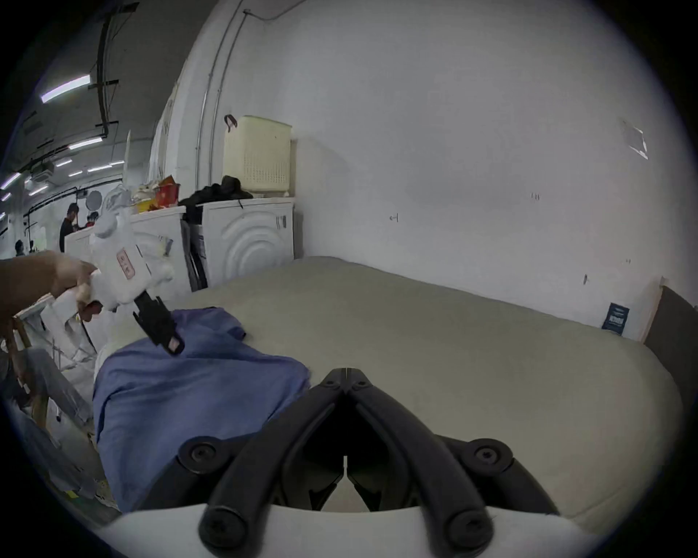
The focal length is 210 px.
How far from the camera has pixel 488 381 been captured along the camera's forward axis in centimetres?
32.8

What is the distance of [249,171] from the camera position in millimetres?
937

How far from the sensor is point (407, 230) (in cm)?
94.4

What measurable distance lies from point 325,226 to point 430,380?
41.40 inches

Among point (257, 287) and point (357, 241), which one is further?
point (357, 241)

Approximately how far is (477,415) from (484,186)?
828mm

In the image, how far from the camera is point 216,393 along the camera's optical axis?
27.3 centimetres

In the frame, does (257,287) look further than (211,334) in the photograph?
Yes

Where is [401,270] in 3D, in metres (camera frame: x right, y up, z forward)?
(0.264, 0.047, 1.013)

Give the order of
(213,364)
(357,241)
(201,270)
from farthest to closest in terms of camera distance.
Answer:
(357,241), (201,270), (213,364)

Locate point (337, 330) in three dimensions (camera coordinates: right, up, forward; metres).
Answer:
(-0.029, -0.128, 0.511)

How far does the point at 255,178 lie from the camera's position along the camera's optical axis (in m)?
0.981

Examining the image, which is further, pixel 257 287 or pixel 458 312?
pixel 257 287

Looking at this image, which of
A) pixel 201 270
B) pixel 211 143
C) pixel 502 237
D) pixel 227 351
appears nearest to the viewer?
pixel 227 351

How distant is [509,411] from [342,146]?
127.8 cm

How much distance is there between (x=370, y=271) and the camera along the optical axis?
1.005 metres

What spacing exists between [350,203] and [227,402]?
104.0 centimetres

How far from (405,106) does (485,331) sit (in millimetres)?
1020

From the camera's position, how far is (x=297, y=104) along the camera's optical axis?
3.481ft

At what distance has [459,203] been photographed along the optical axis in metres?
0.771

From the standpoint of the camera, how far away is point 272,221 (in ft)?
3.464

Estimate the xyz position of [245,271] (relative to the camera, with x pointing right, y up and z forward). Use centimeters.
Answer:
(-54.0, 4.1, 98.5)

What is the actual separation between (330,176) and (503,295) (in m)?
1.094
